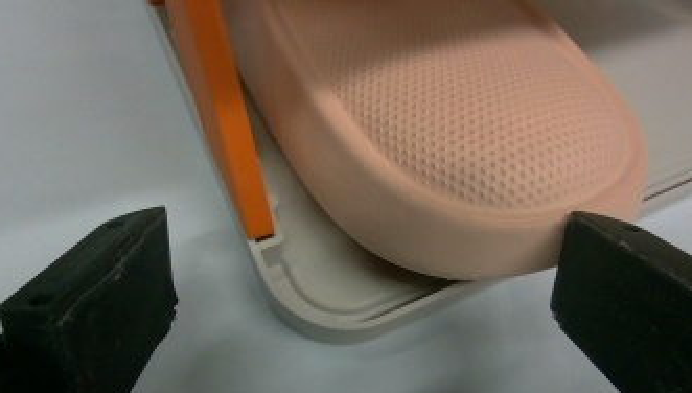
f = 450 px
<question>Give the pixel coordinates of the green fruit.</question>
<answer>No green fruit in view</answer>
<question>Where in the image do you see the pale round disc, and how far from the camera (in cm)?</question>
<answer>Pale round disc not found</answer>
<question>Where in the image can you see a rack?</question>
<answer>(343, 274)</answer>
